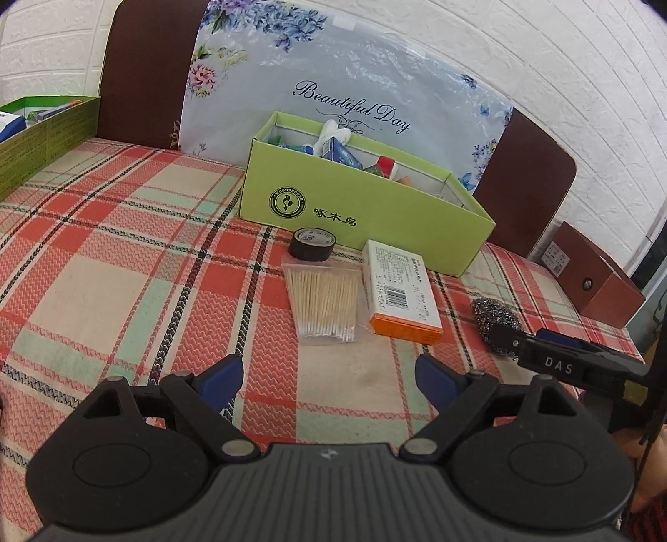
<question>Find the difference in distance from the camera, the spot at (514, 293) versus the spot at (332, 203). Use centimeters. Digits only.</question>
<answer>11</answer>
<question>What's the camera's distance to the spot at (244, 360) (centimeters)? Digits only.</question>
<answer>20</answer>
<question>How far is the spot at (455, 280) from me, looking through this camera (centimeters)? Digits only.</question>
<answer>36</answer>
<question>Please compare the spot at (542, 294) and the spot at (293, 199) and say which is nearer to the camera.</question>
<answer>spot at (293, 199)</answer>
